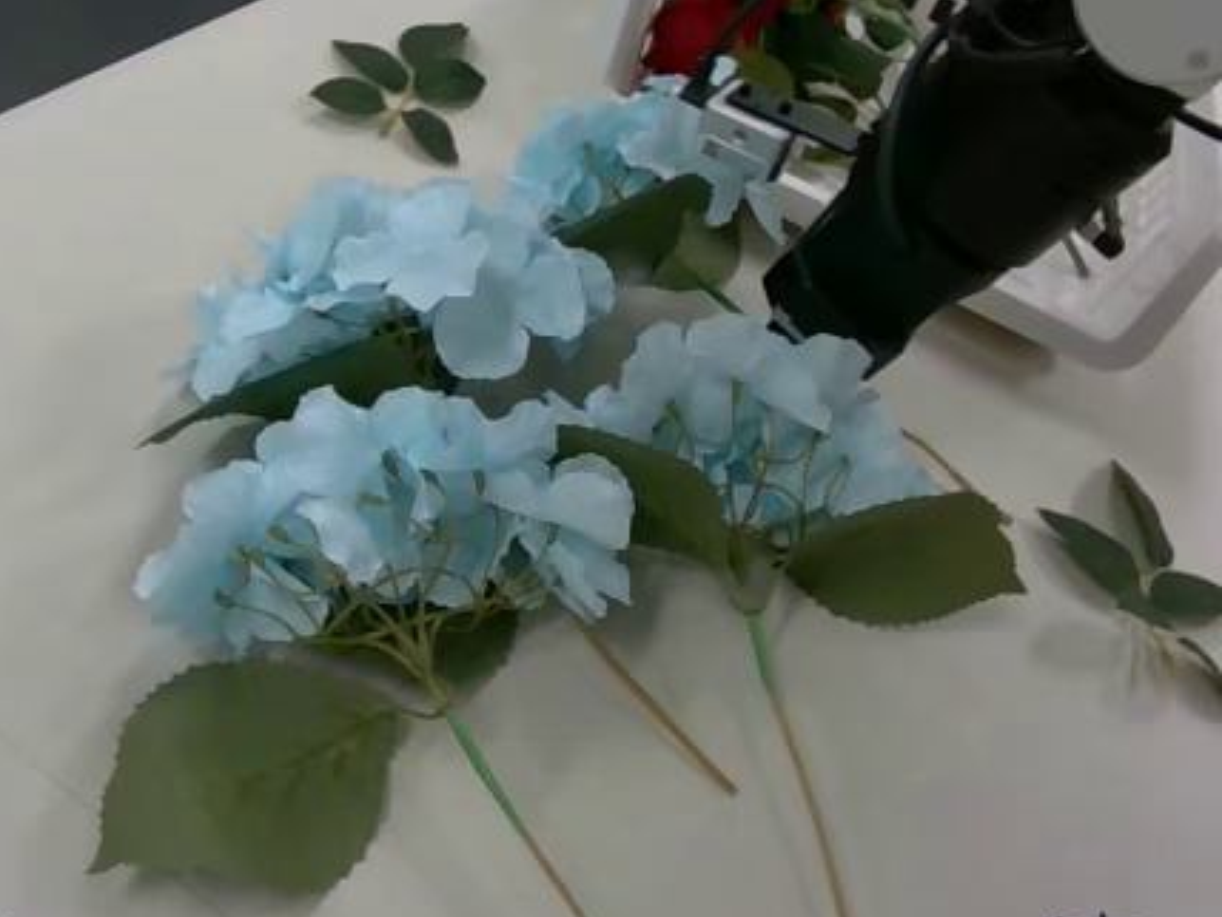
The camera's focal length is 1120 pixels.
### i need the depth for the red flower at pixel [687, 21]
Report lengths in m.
0.684m.

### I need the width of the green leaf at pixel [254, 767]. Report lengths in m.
0.090m.

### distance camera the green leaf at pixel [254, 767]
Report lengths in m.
0.364m.

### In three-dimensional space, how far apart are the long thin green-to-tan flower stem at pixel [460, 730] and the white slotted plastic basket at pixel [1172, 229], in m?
0.507m.

